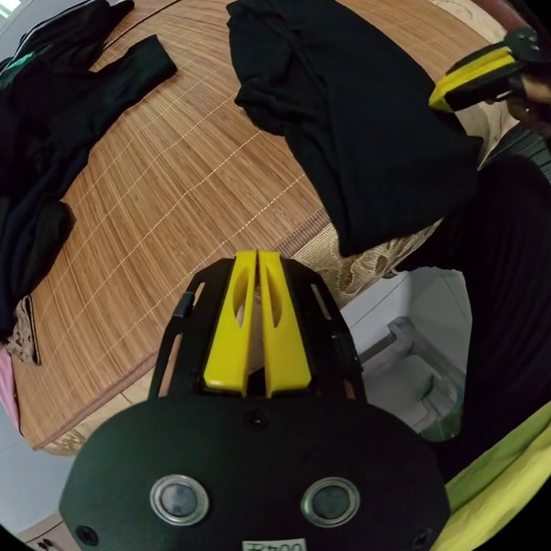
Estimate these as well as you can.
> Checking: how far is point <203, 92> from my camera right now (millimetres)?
217 mm
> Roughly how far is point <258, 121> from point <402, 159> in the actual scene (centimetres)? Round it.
17 cm
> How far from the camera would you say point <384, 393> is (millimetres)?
826 mm
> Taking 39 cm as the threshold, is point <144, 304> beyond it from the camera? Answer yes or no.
No
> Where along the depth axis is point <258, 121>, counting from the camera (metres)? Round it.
0.20 m
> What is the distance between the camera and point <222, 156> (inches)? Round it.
8 in
